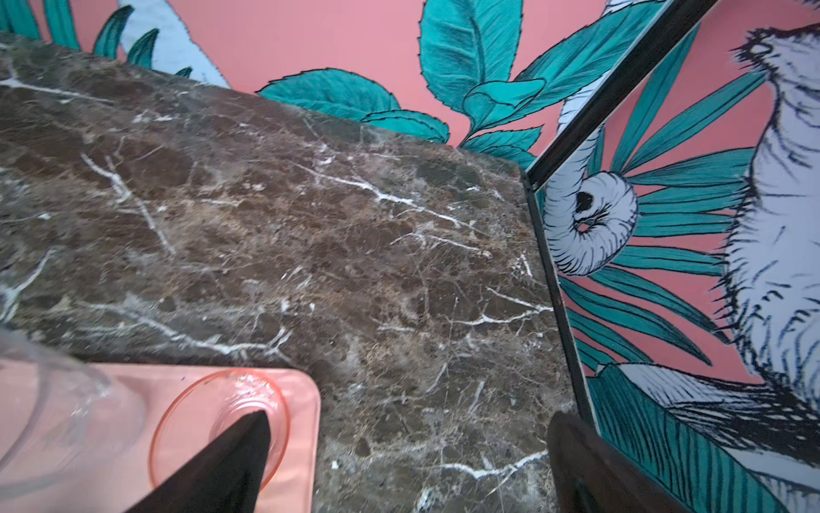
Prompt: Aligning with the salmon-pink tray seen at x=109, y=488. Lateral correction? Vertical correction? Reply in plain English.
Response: The alignment correction needed for the salmon-pink tray in the gripper's frame is 24.0 cm to the left and 16.9 cm down.

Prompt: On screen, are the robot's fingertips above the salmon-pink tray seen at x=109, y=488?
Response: Yes.

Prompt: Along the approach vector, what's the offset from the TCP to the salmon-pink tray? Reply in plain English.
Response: The axial distance from the jaws to the salmon-pink tray is 7.3 cm.

